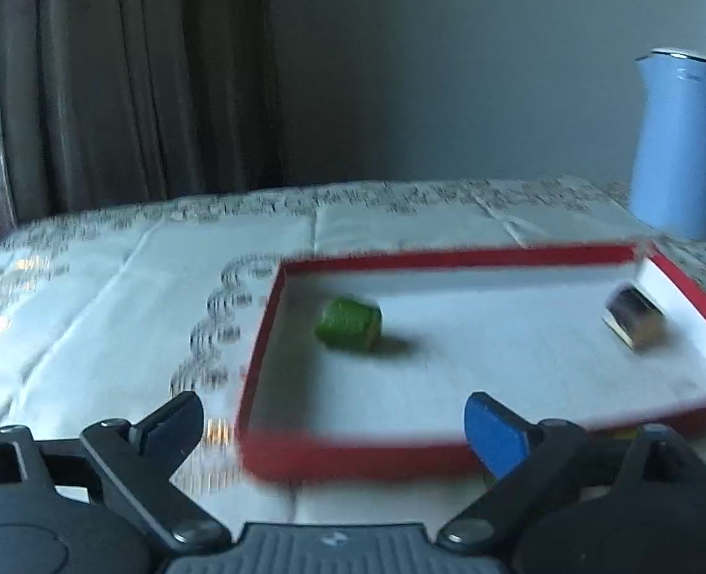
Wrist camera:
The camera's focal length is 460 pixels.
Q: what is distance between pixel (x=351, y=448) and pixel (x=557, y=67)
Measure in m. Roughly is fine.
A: 1.14 m.
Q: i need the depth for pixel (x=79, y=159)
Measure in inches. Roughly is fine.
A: 27 in.
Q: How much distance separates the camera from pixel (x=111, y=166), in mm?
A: 769 mm.
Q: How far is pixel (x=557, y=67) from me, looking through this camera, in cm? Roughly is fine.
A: 100 cm.
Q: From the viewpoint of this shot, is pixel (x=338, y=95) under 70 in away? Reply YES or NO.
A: YES.
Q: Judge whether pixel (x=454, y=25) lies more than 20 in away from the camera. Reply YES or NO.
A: YES.
